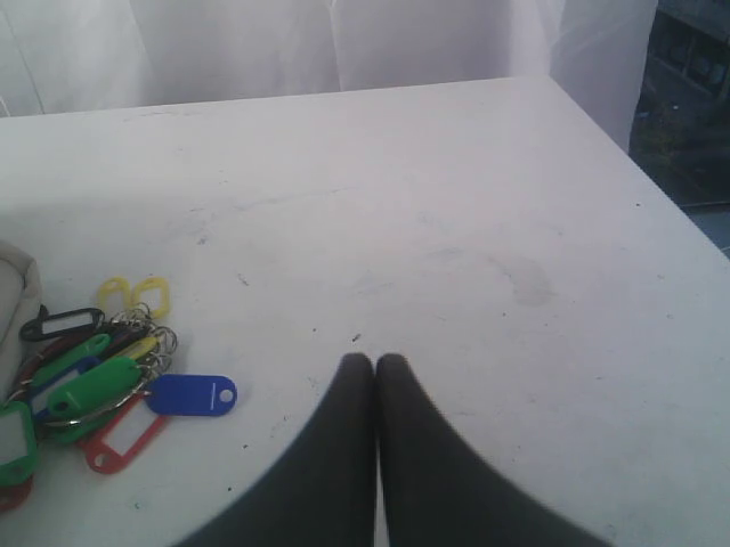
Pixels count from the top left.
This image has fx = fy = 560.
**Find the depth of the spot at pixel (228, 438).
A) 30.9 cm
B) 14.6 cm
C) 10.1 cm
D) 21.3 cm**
A)

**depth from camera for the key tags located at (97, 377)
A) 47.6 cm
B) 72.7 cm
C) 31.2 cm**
C)

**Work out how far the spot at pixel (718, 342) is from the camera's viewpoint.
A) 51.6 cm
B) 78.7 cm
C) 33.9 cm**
C)

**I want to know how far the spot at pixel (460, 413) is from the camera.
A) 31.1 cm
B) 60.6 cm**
A)

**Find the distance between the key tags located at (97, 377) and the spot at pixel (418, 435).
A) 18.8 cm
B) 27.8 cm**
B)

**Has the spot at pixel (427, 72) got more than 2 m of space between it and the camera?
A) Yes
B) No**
B)

